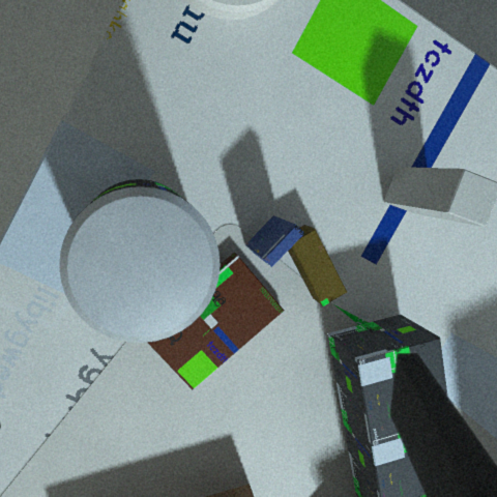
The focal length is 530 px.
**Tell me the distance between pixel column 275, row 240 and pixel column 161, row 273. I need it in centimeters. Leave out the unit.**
9.5

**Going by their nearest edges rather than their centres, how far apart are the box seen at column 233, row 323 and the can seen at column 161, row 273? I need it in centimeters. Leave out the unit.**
1.3

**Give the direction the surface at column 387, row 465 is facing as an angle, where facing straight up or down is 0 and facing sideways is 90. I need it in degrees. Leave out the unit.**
0

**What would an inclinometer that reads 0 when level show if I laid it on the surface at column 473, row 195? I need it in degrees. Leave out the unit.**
0

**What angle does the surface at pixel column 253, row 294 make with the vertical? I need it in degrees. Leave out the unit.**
90

